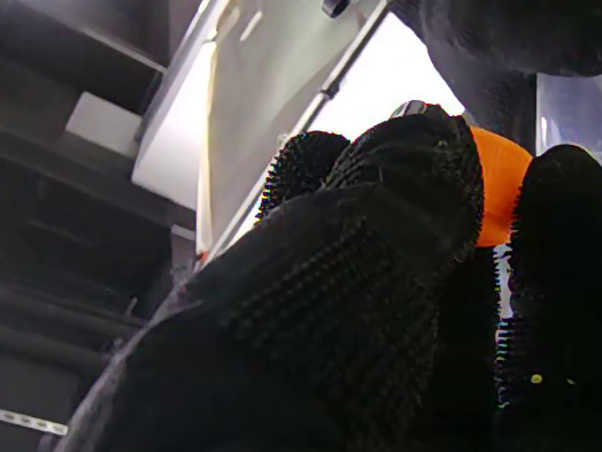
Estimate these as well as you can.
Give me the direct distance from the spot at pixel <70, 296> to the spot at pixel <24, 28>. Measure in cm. 202 centimetres.
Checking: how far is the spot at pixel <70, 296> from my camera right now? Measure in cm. 374 centimetres.
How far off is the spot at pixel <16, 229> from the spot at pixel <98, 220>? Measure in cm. 44 centimetres.
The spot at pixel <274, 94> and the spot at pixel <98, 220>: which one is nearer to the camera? The spot at pixel <274, 94>.
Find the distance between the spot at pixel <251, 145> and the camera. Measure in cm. 178 centimetres.
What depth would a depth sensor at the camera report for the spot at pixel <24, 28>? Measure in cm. 467 centimetres.
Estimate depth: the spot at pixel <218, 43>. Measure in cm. 264 centimetres.
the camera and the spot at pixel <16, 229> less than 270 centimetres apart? No.
